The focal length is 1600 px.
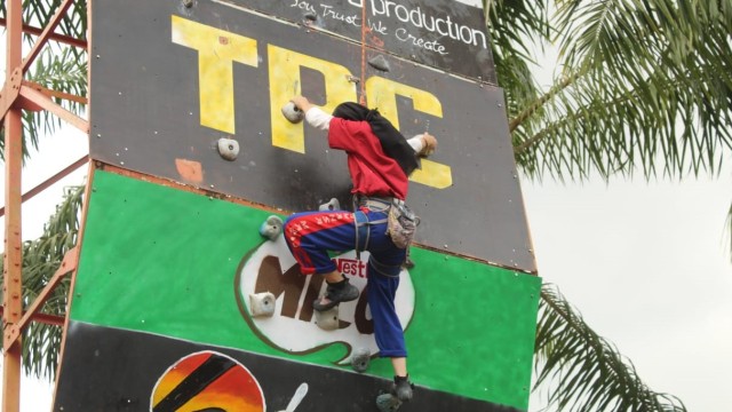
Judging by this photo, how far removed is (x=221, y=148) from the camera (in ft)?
34.6

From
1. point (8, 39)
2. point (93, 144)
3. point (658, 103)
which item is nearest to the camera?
point (93, 144)

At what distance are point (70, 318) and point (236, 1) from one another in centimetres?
299

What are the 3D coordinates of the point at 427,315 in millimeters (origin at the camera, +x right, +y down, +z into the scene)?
(425, 759, 11133)

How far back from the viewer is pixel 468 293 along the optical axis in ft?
37.2

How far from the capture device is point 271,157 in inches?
426

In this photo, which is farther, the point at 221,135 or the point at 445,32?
the point at 445,32

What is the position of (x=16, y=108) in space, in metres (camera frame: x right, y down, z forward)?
(-2.51, -0.70, 11.53)

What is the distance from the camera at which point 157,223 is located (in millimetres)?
10062

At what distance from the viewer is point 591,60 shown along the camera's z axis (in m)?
13.6

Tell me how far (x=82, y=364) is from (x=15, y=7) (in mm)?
3480

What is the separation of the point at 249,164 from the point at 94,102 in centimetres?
117

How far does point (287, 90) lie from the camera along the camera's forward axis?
11.3 meters

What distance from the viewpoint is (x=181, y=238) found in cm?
1016

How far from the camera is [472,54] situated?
12.7 metres

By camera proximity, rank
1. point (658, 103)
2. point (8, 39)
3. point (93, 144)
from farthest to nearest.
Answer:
point (658, 103)
point (8, 39)
point (93, 144)

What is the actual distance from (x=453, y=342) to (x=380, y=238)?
121 centimetres

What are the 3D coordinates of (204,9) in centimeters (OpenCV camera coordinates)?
(-113, -137, 1119)

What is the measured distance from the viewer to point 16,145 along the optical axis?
1119 cm

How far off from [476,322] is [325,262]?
1.53 metres

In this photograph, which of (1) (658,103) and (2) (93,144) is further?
(1) (658,103)

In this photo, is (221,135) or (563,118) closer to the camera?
(221,135)

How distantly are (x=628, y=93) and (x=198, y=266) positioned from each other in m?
5.24
